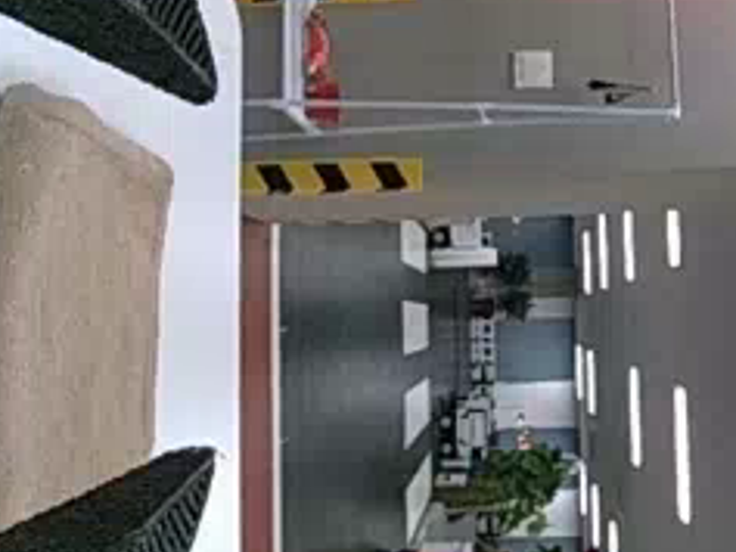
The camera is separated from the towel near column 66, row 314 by 16.8 in.
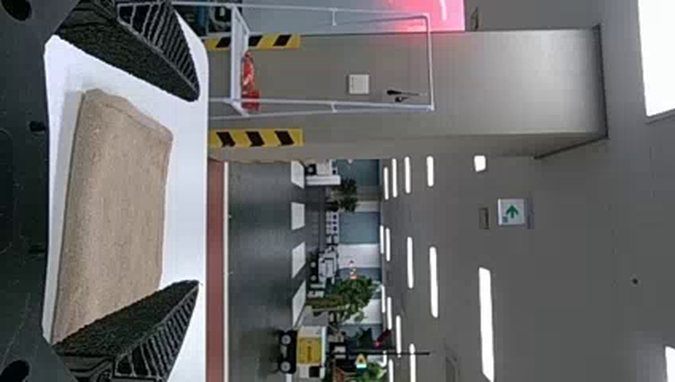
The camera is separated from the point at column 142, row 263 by 17.3 in.
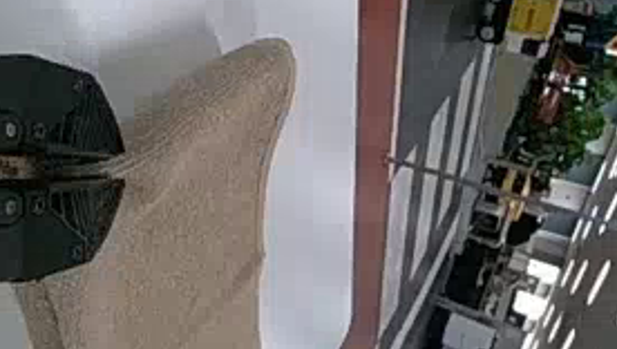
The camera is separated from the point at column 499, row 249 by 347.0 in.
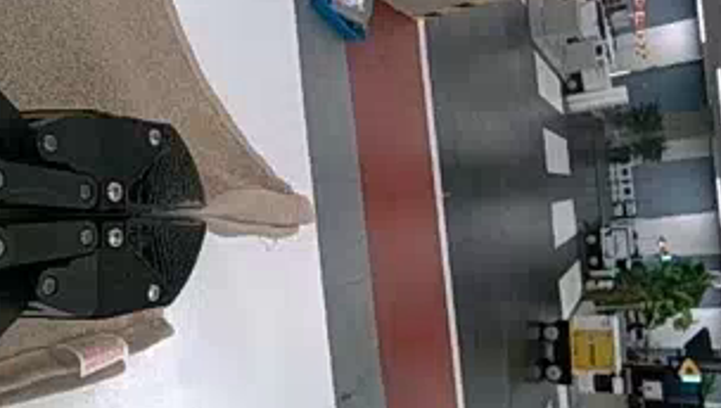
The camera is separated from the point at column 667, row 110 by 483.7 in.
